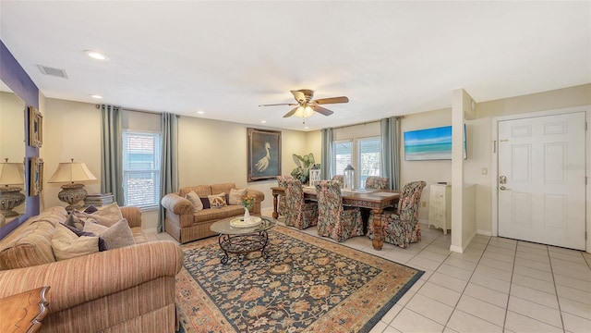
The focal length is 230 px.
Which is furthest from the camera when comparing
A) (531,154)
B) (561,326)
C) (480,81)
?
(531,154)

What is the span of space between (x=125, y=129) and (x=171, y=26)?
3.36 meters

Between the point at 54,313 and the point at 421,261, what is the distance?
3527 mm

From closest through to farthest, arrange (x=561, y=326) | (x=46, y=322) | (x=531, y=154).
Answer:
(x=46, y=322) → (x=561, y=326) → (x=531, y=154)

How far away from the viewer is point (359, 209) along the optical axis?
13.1ft

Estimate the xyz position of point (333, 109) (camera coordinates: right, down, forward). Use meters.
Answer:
(0.75, -1.11, 4.40)

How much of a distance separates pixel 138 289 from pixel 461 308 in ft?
8.75

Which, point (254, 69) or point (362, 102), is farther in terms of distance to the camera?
point (362, 102)

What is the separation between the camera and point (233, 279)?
257 centimetres

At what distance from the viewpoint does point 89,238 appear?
5.45 feet

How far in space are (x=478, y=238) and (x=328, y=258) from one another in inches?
110

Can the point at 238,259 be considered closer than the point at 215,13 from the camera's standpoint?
No

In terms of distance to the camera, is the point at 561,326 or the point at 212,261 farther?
the point at 212,261

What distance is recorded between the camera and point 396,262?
2.96 meters

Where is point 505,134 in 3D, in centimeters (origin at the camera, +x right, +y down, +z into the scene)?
(353, -54, 379)

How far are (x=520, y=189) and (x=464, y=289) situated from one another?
2517 mm

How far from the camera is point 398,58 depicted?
90.5 inches

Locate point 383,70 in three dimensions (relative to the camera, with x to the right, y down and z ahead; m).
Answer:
(1.01, -1.10, 2.59)

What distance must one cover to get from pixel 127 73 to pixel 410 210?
13.5 ft

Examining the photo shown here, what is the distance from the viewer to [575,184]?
324cm

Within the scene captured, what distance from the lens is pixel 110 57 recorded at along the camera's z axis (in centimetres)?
223

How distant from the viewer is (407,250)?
336 centimetres

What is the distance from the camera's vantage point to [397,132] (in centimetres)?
507
